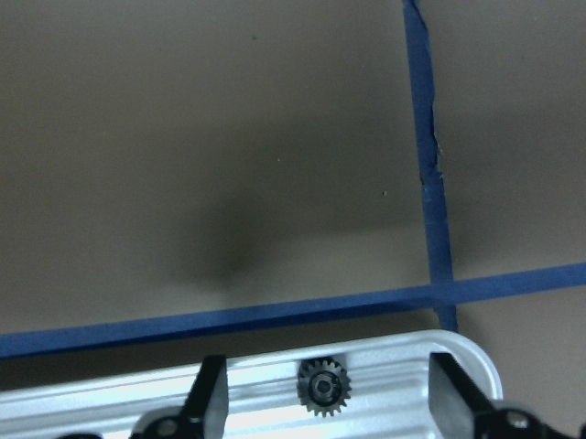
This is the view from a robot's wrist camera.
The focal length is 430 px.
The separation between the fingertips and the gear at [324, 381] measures 0.4 in.
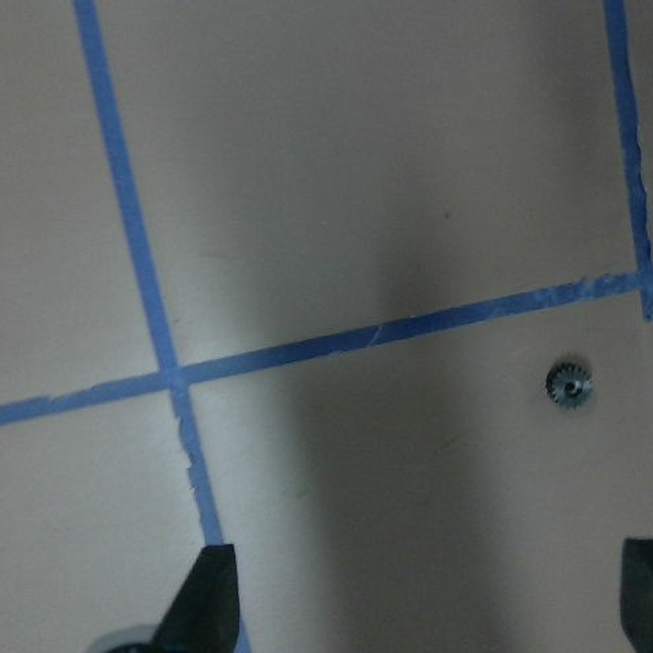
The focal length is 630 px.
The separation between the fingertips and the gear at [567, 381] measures 7.3 in.
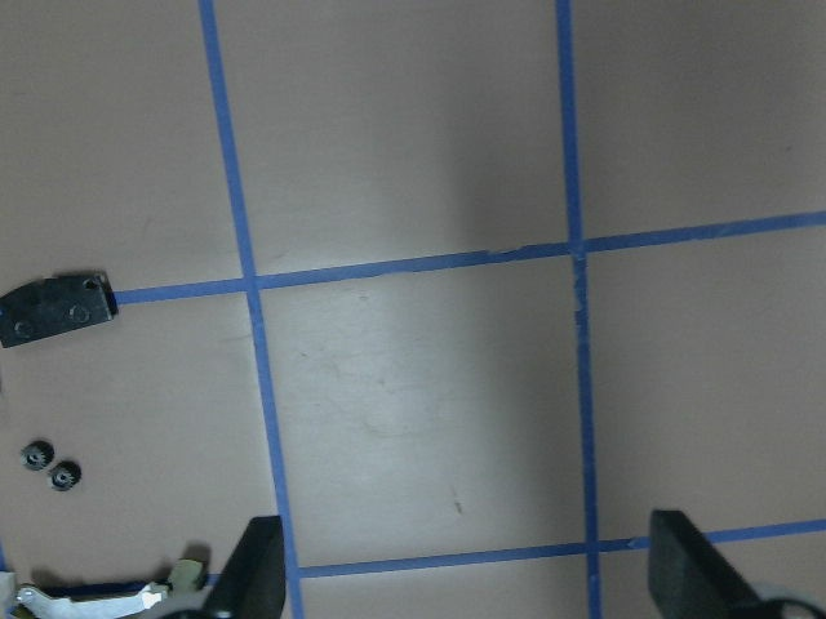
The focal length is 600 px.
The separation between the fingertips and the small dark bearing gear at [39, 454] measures 17.5 in.
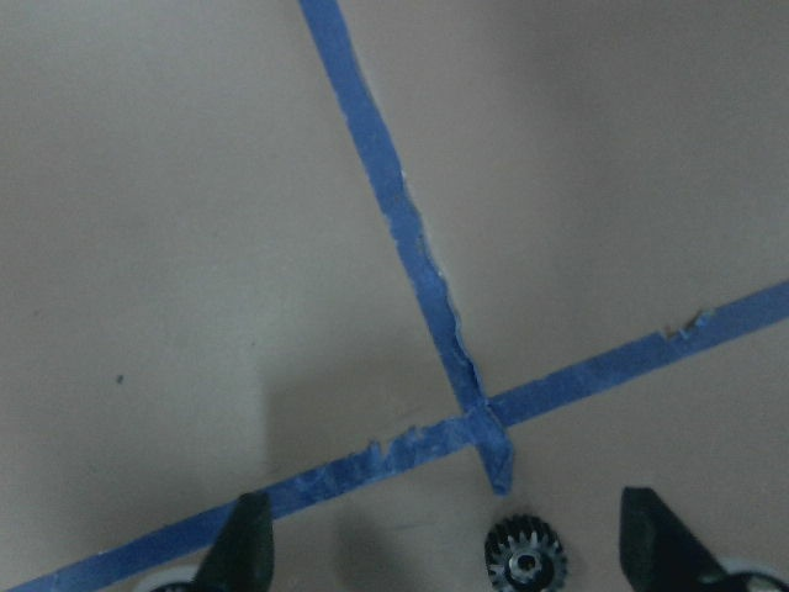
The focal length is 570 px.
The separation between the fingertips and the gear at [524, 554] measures 1.1 in.
